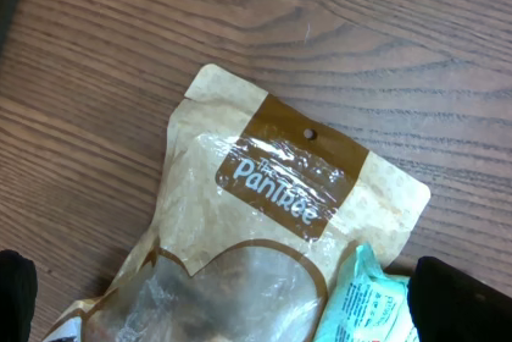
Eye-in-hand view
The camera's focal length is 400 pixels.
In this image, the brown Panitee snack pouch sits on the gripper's right.
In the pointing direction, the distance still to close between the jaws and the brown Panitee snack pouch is 4.6 inches.
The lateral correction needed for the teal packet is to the right.
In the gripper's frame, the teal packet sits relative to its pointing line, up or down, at 4.2 inches down.
